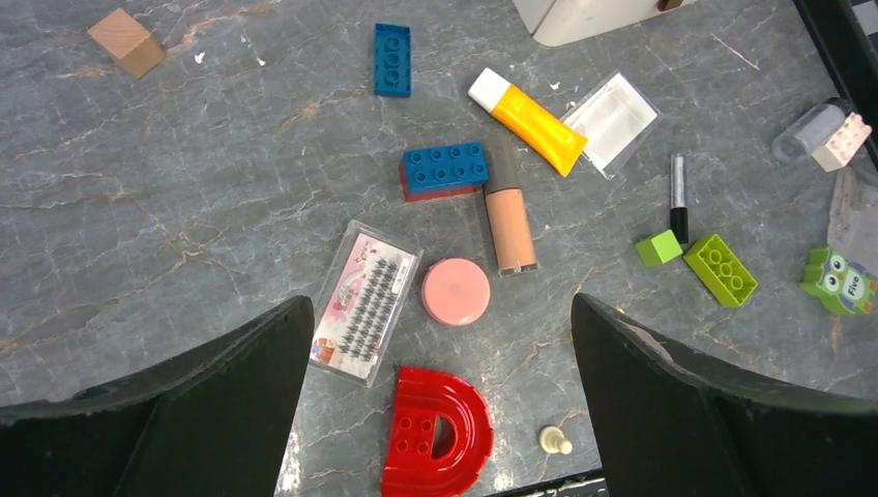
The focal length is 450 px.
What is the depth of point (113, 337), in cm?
31.7
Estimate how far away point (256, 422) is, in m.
0.103
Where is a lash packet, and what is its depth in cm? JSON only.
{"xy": [366, 302], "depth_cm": 35.8}
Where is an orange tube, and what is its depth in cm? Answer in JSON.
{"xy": [533, 122], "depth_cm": 39.8}
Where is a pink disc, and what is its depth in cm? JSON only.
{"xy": [456, 291], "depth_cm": 36.1}
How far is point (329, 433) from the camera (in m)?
0.338
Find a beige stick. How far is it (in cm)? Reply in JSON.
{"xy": [510, 223], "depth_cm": 36.8}
